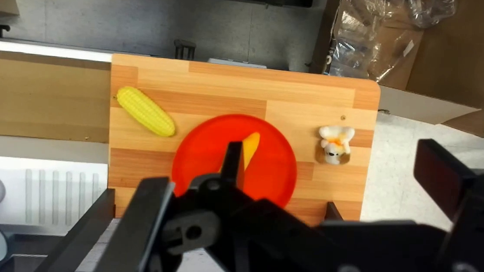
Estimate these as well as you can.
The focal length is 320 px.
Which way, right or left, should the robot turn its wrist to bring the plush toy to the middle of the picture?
right
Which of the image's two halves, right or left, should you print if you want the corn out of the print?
right
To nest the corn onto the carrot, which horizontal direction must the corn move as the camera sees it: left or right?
right
